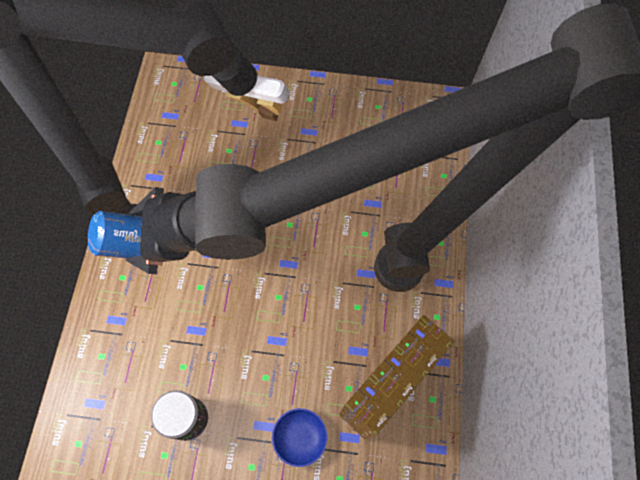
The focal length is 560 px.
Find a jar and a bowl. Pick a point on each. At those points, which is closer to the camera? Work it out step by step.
Jar: pixel (115, 235), depth ≈ 81.7 cm
Bowl: pixel (299, 437), depth ≈ 98.3 cm
Comparison: 81.7 < 98.3
Closer: jar
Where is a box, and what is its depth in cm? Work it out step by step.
Pixel: (396, 378)
Edge pixels: (380, 364), (411, 392)
Span in the image = √((411 - 380)² + (392 - 364)²) = 42 px
True span ≈ 6.0 cm
Distance = focal length · true span / span in the image = 560 · 6.0 / 42 = 80.0 cm
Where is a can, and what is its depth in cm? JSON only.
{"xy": [179, 416], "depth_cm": 89.2}
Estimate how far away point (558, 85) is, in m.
0.526
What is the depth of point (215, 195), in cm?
57.1
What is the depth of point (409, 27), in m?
2.221
